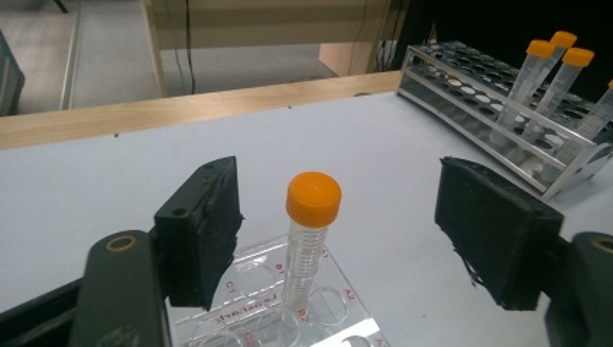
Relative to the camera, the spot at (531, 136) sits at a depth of 327 mm.
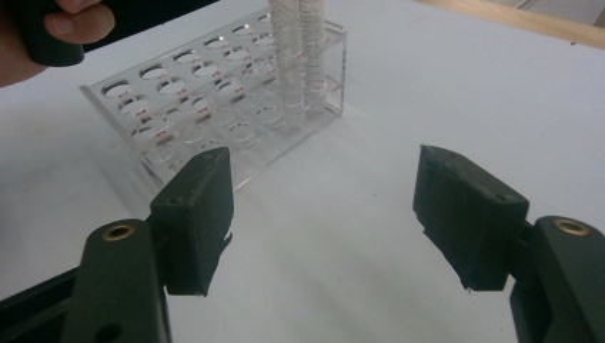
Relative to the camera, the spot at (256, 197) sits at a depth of 212 mm.
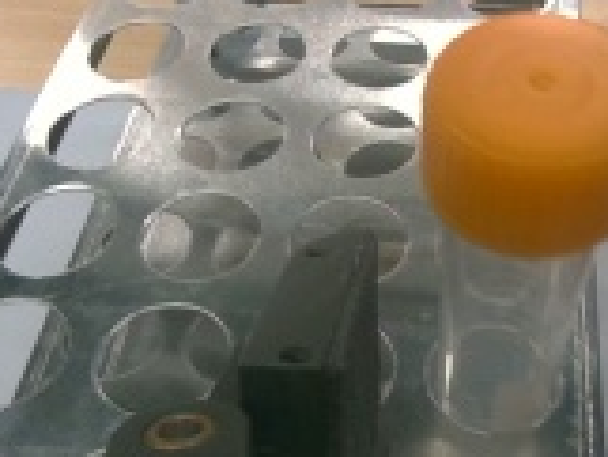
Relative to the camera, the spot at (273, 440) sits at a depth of 74 mm.
